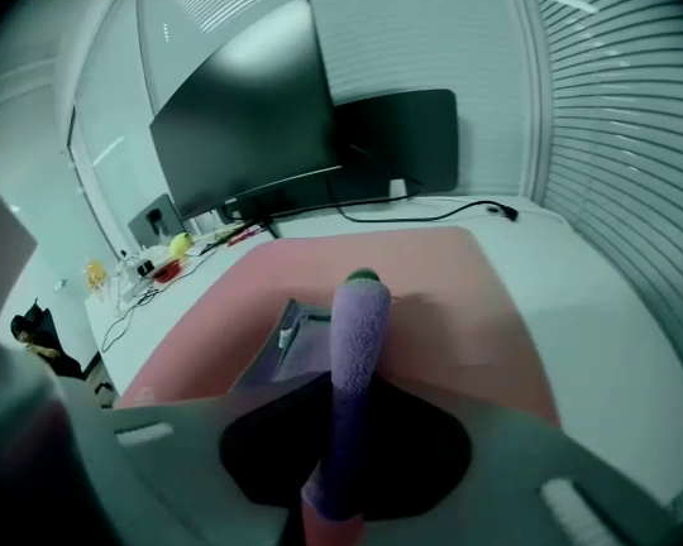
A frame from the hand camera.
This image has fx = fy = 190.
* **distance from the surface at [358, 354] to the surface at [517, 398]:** 13 centimetres
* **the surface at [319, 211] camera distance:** 57 centimetres
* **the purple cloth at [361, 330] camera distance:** 10 centimetres
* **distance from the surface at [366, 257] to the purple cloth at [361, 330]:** 20 centimetres
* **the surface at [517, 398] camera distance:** 9 centimetres
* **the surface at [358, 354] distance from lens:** 9 centimetres
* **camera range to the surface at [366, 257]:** 29 centimetres
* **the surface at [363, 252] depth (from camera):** 30 centimetres
